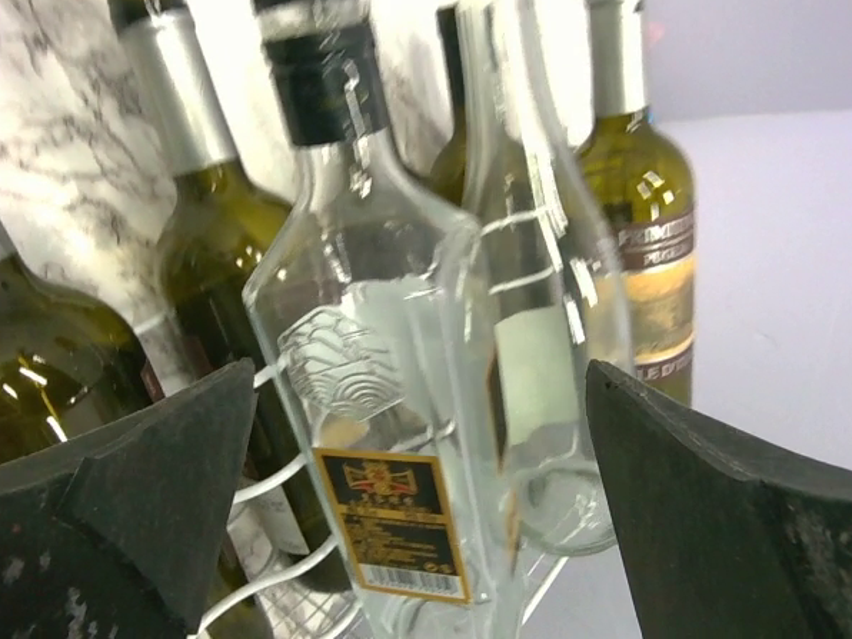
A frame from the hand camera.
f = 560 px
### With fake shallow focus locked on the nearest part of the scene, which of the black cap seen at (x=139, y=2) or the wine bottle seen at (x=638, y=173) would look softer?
the wine bottle

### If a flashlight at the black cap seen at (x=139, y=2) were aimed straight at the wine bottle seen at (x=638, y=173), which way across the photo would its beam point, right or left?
right

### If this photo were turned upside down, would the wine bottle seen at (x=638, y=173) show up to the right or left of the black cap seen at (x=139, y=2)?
left

